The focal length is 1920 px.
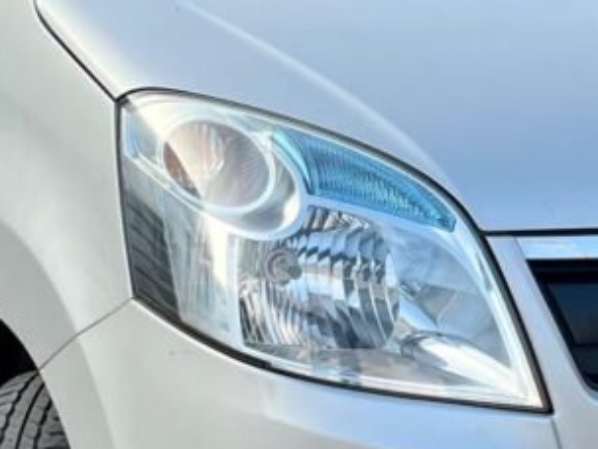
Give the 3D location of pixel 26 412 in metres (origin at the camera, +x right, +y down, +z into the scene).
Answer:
(-0.34, 0.23, 2.41)

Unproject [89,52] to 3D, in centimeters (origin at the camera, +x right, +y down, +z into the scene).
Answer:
(-25, -20, 230)

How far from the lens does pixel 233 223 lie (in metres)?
2.08

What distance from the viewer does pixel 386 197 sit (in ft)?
6.75

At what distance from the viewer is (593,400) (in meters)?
1.98

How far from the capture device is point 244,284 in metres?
2.06

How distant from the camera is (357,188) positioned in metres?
2.07

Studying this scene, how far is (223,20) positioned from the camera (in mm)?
2346

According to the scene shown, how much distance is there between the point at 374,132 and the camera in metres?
2.10

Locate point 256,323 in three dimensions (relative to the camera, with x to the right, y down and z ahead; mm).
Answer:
(-44, 105, 2046)

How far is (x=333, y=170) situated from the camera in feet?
6.85

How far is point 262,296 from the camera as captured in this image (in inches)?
80.8
